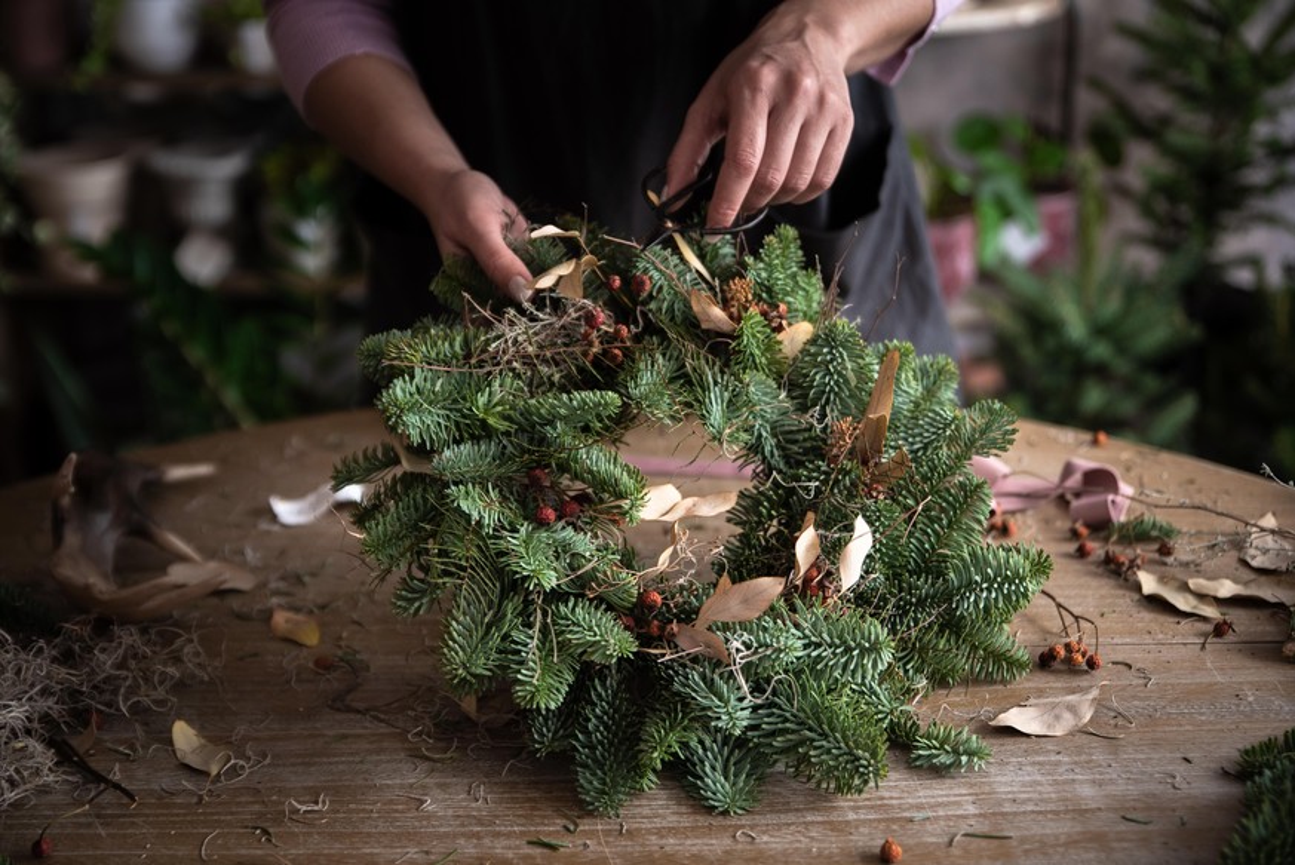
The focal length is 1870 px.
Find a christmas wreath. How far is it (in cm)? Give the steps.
Pixel: (791, 566)
Opposite edges: (364, 364), (1022, 672)
Size in pixels = √((1022 − 364)² + (672 − 364)²) = 727 px
Physical size ≈ 41.7 cm
Depth = focal length × physical size ÷ size in pixels = 1870 × 41.7 ÷ 727 = 107.3 cm
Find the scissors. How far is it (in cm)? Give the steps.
Pixel: (677, 205)
Opposite edges: (644, 199), (758, 223)
Size in pixels = √((758 − 644)² + (223 − 199)²) = 116 px
Physical size ≈ 7.0 cm
Depth = focal length × physical size ÷ size in pixels = 1870 × 7.0 ÷ 116 = 112.8 cm
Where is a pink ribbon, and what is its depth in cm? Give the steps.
Pixel: (1073, 487)
Opposite edges: (976, 475), (1128, 499)
Size in pixels = √((1128 − 976)² + (499 − 475)²) = 154 px
Physical size ≈ 10.2 cm
Depth = focal length × physical size ÷ size in pixels = 1870 × 10.2 ÷ 154 = 123.9 cm
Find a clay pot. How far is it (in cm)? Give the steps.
Pixel: (76, 201)
Opposite edges: (60, 278), (86, 143)
Size in pixels = √((86 − 60)² + (278 − 143)²) = 137 px
Physical size ≈ 15.8 cm
Depth = focal length × physical size ÷ size in pixels = 1870 × 15.8 ÷ 137 = 215.7 cm
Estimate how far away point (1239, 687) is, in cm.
108.4
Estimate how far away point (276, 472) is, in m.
1.32
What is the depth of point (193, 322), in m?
1.92
